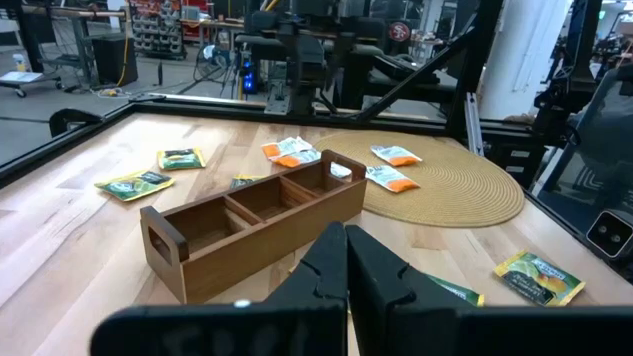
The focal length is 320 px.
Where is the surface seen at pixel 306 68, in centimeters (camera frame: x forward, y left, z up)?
(46.5, 1.4, 15.7)

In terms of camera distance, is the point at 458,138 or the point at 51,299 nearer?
the point at 51,299

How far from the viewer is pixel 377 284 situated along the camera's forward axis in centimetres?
6.7

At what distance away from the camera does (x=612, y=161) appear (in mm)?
748

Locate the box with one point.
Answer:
[257,214]

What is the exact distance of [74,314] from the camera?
247 millimetres

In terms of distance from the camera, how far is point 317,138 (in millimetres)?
665

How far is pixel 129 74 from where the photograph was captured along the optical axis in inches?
136.21

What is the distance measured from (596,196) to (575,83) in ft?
0.880

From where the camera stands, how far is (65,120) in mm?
581

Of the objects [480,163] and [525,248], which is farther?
[480,163]

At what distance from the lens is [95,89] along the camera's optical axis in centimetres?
335.9

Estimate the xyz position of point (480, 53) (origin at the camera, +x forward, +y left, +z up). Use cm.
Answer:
(69.0, -35.2, 26.7)

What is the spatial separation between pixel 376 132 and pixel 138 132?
48.5 centimetres

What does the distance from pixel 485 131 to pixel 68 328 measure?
0.905 m

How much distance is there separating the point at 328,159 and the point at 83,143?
1.376 feet

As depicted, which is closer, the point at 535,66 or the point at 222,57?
the point at 535,66

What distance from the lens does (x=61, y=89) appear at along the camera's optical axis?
133.52 inches
